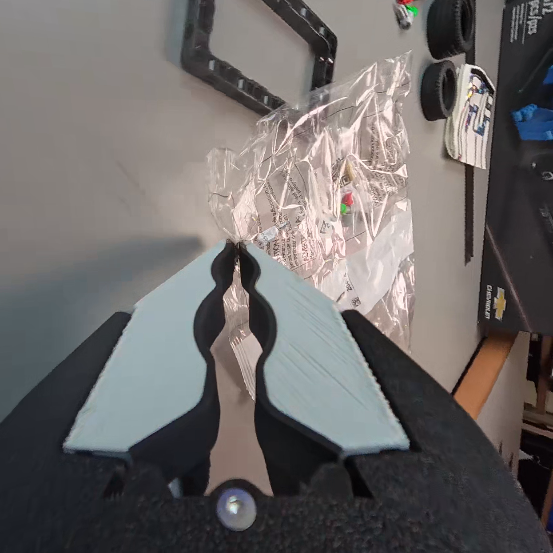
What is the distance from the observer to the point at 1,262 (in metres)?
0.097

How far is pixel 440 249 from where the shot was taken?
37.8 centimetres

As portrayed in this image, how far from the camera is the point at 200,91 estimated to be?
14.2 cm

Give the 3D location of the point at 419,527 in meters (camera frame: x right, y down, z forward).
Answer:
(0.019, 0.035, 0.052)

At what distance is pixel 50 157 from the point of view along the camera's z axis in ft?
0.340

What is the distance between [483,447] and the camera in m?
0.068

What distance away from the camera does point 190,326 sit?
8.8 cm

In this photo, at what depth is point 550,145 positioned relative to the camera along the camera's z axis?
435 millimetres

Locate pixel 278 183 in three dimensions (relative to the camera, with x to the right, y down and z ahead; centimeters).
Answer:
(-0.1, -4.6, 17.7)

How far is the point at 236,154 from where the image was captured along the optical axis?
0.160m

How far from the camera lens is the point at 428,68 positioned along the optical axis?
0.982 ft

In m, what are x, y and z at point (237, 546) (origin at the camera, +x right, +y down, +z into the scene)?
(-0.006, 0.036, 0.047)
